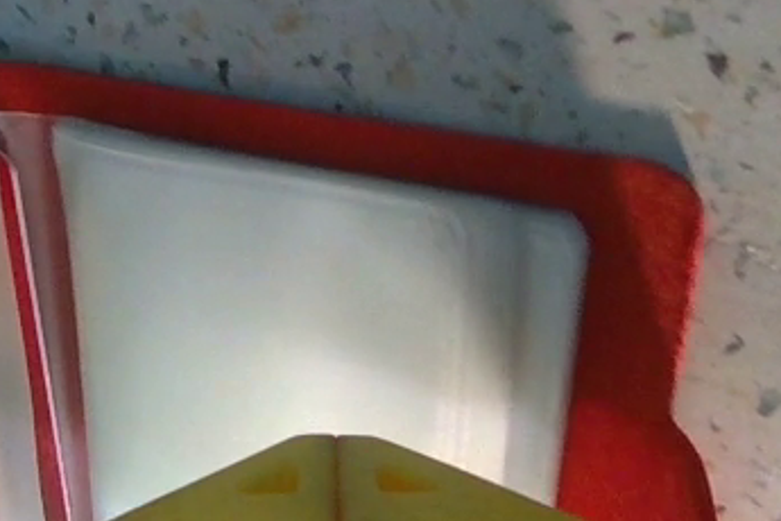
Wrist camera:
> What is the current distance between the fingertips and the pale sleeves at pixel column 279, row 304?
Distance is 26 mm.
